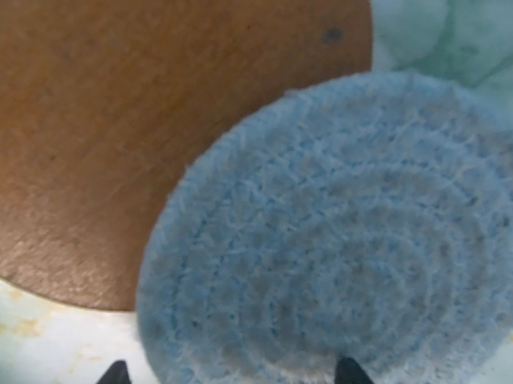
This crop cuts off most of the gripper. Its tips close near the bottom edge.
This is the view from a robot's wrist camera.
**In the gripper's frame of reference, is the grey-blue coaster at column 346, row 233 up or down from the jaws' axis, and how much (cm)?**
Nudge it 4.0 centimeters up.

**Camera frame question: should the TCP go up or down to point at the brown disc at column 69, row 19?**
The gripper should go up.

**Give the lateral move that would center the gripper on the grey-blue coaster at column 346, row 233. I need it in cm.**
Looks like 2.8 centimeters right.

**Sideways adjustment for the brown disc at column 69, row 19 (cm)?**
Roughly 3.3 centimeters left.

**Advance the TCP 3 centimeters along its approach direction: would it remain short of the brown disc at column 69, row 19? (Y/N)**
N.

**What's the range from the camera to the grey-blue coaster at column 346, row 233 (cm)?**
The camera is 8.3 centimeters from the grey-blue coaster at column 346, row 233.

